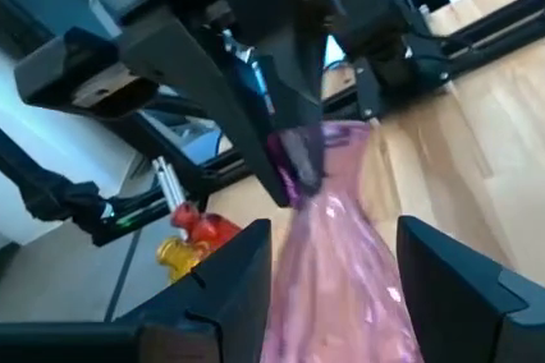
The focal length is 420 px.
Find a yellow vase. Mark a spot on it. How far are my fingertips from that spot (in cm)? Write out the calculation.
Where the fingertips would meet: pixel (337, 235), depth ≈ 10.9 cm
Yellow vase: pixel (178, 257), depth ≈ 43.4 cm
Ahead = object depth − fingertip depth = 43.4 − 10.9 = 32.5 cm
Right of the fingertips ≈ -13.5 cm
Down from the fingertips ≈ 7.9 cm
Distance = √(ahead² + right² + down²) = √(32.5² + (-13.5)² + 7.9²) = 36.1 cm
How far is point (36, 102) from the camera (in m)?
0.17
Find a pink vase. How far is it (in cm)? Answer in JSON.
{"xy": [340, 348], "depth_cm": 13.3}
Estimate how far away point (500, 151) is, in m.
0.43
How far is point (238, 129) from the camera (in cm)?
15.0
